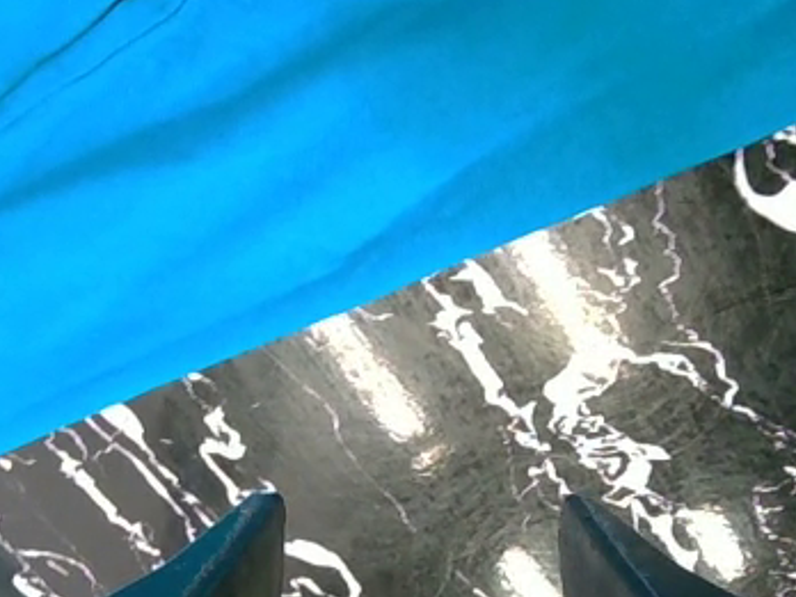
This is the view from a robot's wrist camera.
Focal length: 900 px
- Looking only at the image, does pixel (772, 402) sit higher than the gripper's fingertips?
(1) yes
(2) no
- 1
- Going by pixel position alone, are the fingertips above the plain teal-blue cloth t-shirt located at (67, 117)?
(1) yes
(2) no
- 2
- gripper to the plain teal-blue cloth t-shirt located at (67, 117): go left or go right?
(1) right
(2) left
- 2
